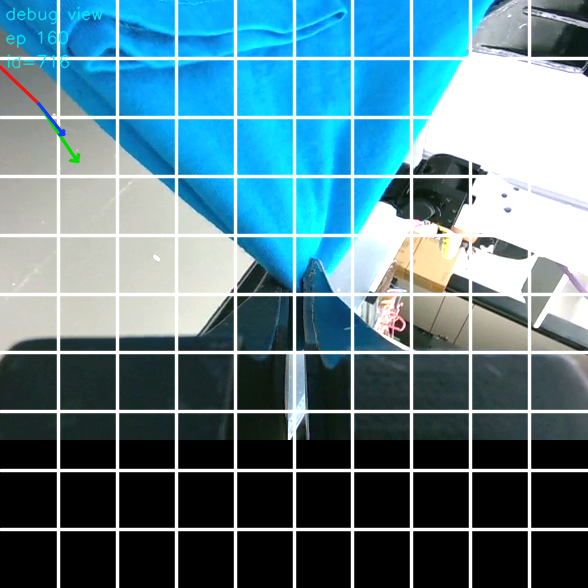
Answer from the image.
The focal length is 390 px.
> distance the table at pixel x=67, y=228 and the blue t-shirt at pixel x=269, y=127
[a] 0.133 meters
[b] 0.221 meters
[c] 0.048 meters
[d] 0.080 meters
a
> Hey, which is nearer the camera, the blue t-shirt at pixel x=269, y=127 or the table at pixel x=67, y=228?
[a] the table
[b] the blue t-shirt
b
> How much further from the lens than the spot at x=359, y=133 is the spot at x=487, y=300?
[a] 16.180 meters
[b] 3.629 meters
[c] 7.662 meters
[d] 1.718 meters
b
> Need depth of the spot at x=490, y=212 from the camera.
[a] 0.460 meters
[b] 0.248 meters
a
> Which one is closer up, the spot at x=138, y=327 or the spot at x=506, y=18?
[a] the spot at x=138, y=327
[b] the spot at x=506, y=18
b
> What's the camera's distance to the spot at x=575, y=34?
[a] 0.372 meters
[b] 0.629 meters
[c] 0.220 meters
c
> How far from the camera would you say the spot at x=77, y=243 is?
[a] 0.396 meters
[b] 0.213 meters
b
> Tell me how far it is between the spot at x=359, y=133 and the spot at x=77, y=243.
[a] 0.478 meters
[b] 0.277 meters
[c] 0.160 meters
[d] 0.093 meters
c
